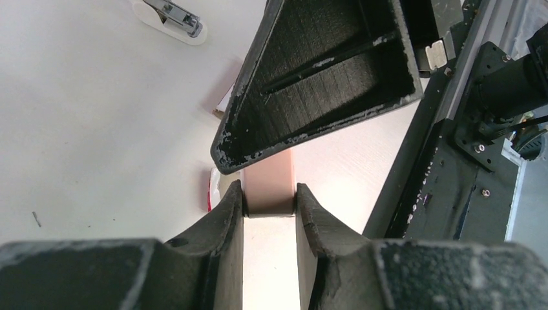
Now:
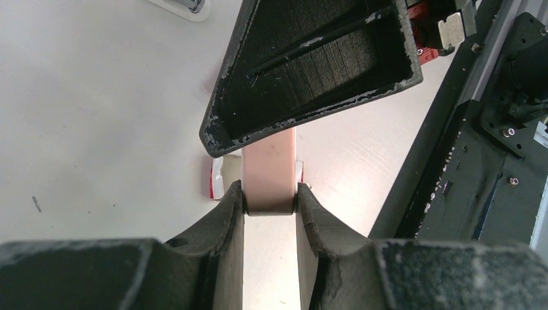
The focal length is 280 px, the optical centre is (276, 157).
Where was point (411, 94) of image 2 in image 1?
[392, 113]
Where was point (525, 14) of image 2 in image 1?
[488, 43]
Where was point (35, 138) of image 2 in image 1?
[37, 154]
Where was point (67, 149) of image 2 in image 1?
[68, 165]
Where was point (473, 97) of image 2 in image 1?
[447, 116]
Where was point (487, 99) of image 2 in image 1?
[459, 118]
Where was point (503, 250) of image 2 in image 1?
on the gripper
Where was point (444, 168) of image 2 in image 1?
[424, 182]
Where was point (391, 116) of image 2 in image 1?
[374, 134]
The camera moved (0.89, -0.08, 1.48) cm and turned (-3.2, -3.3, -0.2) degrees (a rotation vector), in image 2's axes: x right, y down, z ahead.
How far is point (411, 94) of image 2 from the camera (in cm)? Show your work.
In image 1: (392, 113)
Lens distortion: small
Corrected for the turn = (392, 113) rotated by (3.2, 3.3, 0.2) degrees = (413, 96)
Disparity in x = 413 − 411 = 2 px, too small to triangulate
Estimated depth ≈ 29.9 cm
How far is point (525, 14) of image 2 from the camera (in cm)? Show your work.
In image 1: (488, 43)
Lens distortion: small
Corrected for the turn = (488, 43) rotated by (3.2, 3.3, 0.2) degrees = (521, 19)
Disparity in y = 19 − 14 = 5 px, too small to triangulate
Estimated depth ≈ 35.8 cm
